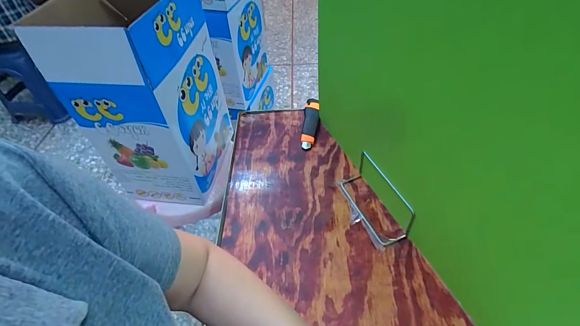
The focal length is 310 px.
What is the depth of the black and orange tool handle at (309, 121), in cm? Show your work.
Edge pixels: (313, 98), (307, 150)
Real size: about 12.1 cm
Apparent size = sqrt((313 - 307)^2 + (150 - 98)^2) = 52 px
Distance from the camera = focal length * real size / apparent size = 310 * 12.1 / 52 = 72.1 cm
